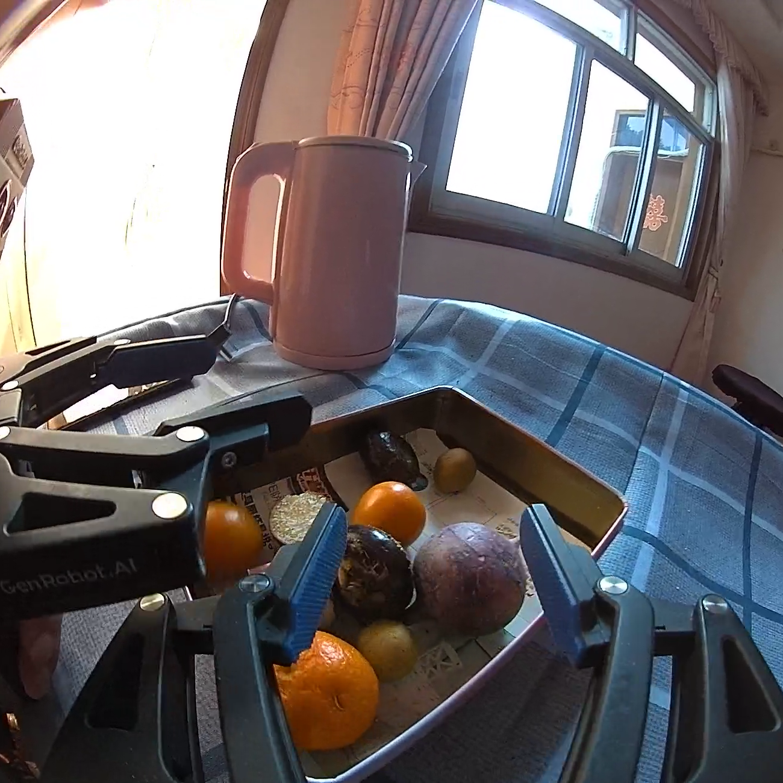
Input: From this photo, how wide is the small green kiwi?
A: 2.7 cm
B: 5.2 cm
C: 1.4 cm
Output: A
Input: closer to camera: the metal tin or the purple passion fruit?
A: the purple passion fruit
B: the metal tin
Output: A
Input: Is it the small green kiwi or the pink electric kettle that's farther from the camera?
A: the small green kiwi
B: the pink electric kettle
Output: B
